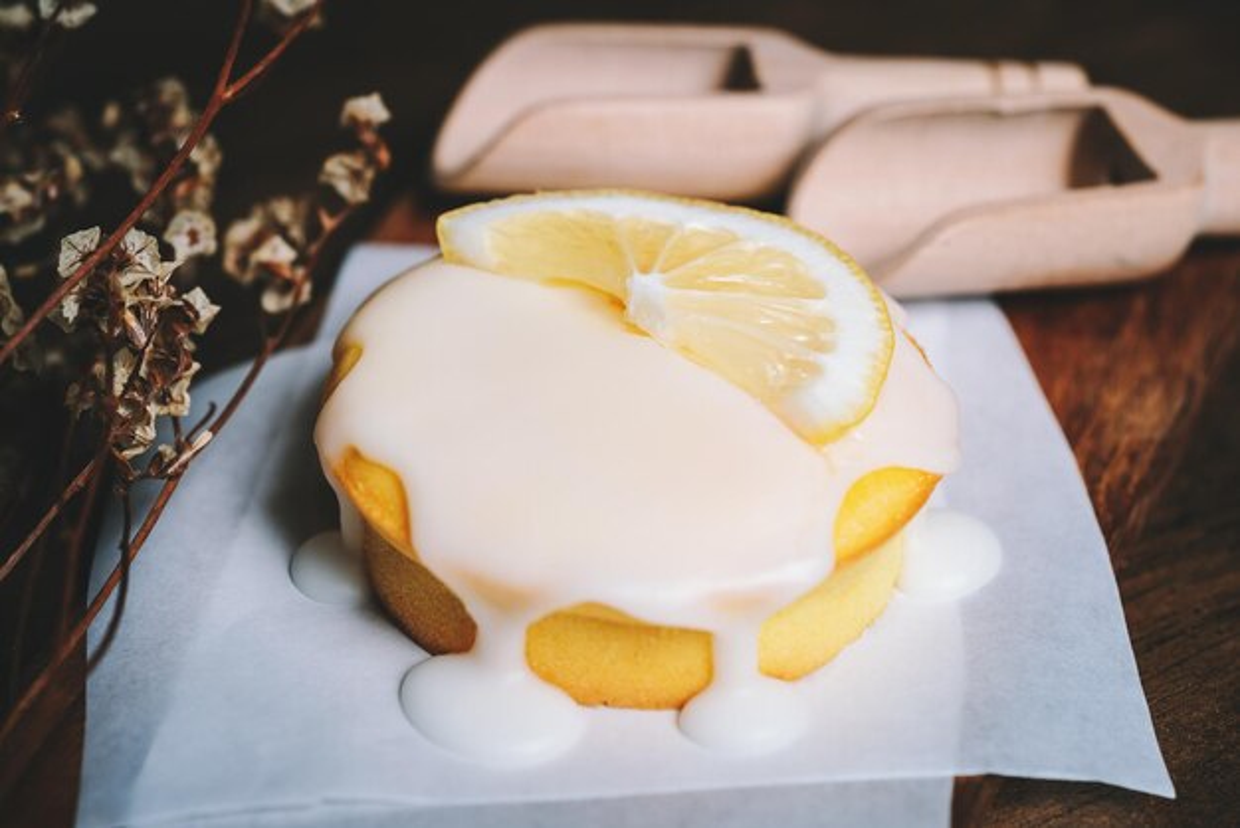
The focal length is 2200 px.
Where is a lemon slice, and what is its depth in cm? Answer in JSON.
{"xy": [704, 290], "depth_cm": 26.4}
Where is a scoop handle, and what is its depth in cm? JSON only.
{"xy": [928, 82], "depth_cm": 38.1}
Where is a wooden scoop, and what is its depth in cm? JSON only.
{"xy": [678, 107], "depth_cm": 35.1}
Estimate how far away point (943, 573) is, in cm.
27.0
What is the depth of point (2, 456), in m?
0.284
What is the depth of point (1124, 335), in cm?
33.7
